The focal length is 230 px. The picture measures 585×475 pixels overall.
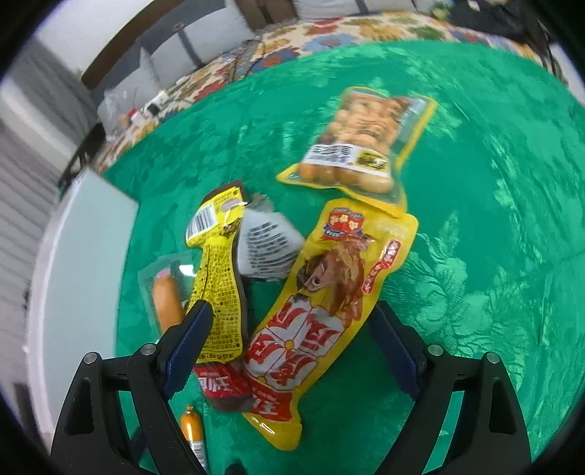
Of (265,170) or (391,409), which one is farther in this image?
(265,170)

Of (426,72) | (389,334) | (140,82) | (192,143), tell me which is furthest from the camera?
(140,82)

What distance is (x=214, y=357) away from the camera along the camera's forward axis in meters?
0.109

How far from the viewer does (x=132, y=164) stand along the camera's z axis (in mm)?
353

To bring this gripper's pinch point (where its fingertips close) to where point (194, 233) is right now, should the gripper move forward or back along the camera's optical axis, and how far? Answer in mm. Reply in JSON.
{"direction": "forward", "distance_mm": 39}

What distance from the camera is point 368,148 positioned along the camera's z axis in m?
0.130

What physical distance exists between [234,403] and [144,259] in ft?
0.608

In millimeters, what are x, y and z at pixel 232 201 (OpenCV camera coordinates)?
(-43, -31, 165)

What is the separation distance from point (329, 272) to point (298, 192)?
3.07 inches

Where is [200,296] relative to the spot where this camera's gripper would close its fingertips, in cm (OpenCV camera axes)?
(-5.8, -0.2, 0.5)

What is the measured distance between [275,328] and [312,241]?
2.09 inches

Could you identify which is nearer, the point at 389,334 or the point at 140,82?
the point at 389,334

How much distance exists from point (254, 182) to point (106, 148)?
1.464 m

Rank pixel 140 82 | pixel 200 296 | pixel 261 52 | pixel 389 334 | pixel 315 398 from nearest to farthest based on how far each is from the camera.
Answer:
pixel 389 334
pixel 315 398
pixel 200 296
pixel 261 52
pixel 140 82

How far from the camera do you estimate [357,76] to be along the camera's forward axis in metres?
0.207

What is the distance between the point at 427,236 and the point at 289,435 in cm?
14.1

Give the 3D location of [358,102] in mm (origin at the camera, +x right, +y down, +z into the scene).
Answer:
(56, -112, 150)

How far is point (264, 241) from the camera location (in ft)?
0.403

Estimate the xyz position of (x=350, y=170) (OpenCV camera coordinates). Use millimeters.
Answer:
(38, -44, 131)

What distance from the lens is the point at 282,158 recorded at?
0.616 ft

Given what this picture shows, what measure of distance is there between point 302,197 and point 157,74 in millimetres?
1248

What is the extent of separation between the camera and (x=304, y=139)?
188 millimetres

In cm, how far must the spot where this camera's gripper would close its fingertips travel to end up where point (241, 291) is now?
3.0

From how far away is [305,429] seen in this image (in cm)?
9.8

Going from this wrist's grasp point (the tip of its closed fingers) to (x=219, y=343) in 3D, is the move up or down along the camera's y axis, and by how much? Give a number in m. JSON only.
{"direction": "down", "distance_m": 0.021}

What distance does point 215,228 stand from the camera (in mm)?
160

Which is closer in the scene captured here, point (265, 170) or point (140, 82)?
point (265, 170)
